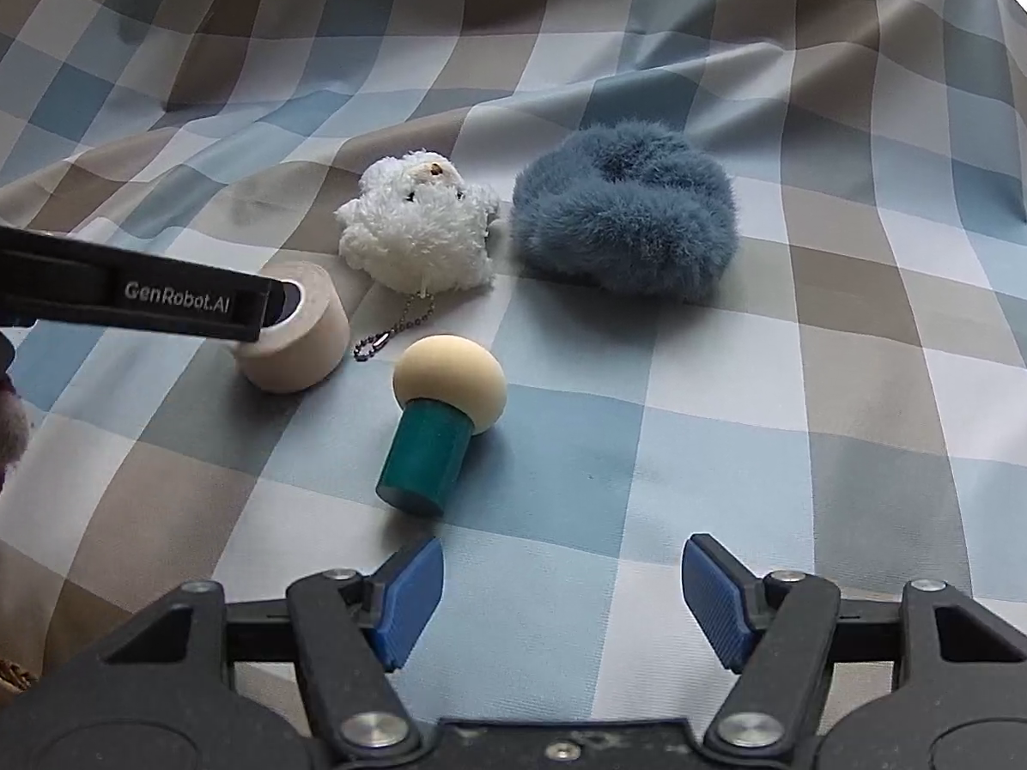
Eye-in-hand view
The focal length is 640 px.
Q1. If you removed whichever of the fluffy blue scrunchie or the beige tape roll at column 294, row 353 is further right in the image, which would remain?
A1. the beige tape roll

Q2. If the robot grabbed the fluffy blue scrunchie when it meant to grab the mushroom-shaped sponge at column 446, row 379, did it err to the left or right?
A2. right

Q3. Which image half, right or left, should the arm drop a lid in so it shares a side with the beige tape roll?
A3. left

